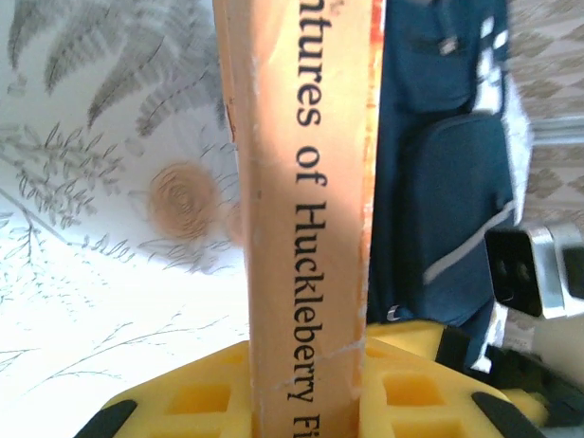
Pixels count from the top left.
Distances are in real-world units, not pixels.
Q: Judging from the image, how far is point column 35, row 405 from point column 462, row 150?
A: 30.1 centimeters.
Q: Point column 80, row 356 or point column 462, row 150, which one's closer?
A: Point column 80, row 356.
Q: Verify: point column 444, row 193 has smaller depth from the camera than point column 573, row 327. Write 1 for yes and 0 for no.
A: 0
